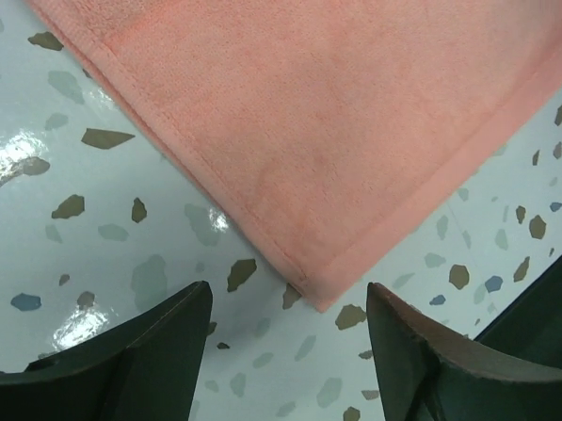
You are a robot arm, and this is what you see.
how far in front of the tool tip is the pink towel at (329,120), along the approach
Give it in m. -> 0.076
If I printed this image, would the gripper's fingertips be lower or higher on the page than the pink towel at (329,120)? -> lower
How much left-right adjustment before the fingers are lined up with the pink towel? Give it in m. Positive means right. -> 0.020
